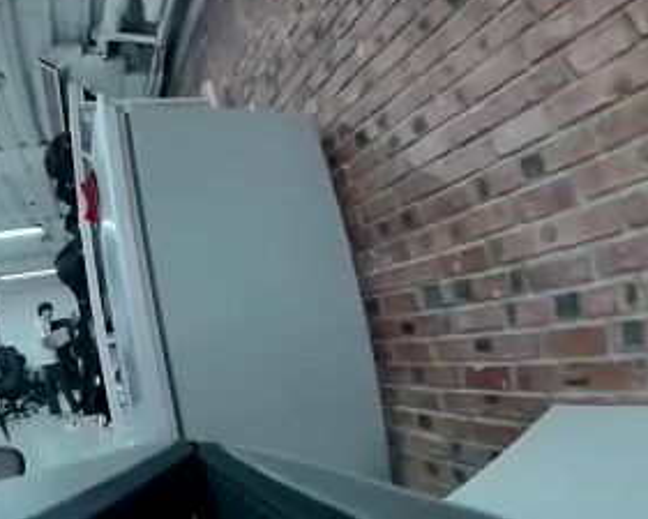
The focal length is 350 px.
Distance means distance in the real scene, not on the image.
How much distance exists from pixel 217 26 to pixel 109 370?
151.3 cm

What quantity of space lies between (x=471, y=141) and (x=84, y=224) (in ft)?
3.616

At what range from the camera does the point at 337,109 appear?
92.9 centimetres

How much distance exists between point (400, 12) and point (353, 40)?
0.152m

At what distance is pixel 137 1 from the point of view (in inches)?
52.09

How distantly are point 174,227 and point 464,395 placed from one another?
69.8cm

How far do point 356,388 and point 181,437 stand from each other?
0.416 m

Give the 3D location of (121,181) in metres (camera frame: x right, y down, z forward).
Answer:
(-0.372, -0.156, 0.568)

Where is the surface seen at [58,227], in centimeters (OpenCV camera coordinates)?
(-330.5, -46.3, 352.3)

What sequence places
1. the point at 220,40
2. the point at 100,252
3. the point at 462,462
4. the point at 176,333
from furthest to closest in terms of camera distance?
1. the point at 220,40
2. the point at 100,252
3. the point at 462,462
4. the point at 176,333

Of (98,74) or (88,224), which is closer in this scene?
(88,224)

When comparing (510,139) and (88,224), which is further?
(88,224)

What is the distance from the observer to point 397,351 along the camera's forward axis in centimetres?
88.3

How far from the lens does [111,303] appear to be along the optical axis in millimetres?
850

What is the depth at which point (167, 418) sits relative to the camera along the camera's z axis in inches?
20.68

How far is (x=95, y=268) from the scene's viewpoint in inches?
37.06

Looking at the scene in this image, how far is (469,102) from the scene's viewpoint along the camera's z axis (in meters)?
0.658

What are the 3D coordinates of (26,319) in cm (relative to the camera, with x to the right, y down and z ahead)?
(-414.0, 86.0, 365.2)

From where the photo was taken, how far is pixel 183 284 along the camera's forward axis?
1.986ft

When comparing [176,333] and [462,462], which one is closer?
[176,333]

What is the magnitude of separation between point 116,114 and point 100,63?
148.1 cm

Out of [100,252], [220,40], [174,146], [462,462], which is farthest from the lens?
[220,40]

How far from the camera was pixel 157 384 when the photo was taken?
0.529m
